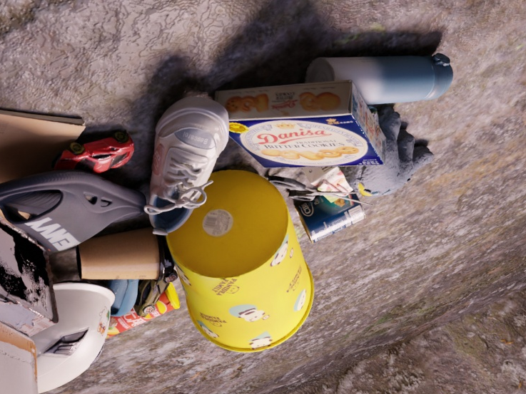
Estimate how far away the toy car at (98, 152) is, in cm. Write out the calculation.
Edge pixels: (53, 166), (134, 145)
Physical size across the view ≈ 10.3 cm
Apparent size = √((134 - 53)² + (166 - 145)²) = 84 px
Focal length ≈ 650 px
Depth = focal length × physical size / apparent size = 650 × 10.3 / 84 = 79.7 cm
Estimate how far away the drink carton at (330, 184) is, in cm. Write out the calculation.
Edge pixels: (301, 169), (352, 191)
Physical size across the view ≈ 9.3 cm
Apparent size = √((352 - 301)² + (191 - 169)²) = 56 px
Depth = focal length × physical size / apparent size = 650 × 9.3 / 56 = 107.9 cm
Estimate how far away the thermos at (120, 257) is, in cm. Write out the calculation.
Edge pixels: (78, 253), (164, 253)
Physical size across the view ≈ 13.5 cm
Apparent size = 164 - 78 = 86 px
Depth = focal length × physical size / apparent size = 650 × 13.5 / 86 = 102.0 cm
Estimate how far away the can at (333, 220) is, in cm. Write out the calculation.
Edge pixels: (301, 222), (357, 196)
Physical size across the view ≈ 11.3 cm
Apparent size = √((357 - 301)² + (222 - 196)²) = 62 px
Depth = focal length × physical size / apparent size = 650 × 11.3 / 62 = 118.5 cm
